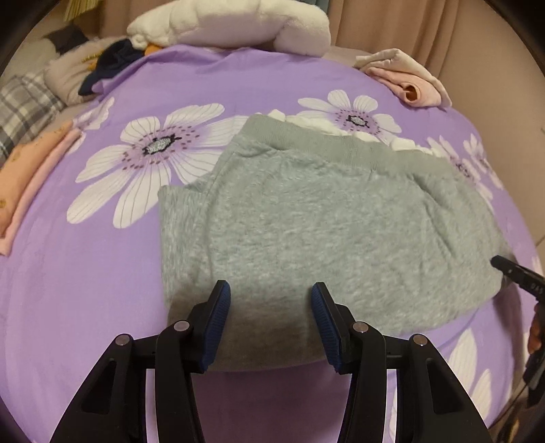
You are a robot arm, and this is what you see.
depth reading for the surface at column 357, row 305 - 12.0 cm
the surface at column 132, row 264 distance from lens - 13.4 cm
the surface at column 269, row 279 distance from lens - 12.9 cm
depth at the surface at column 267, row 193 - 16.7 cm
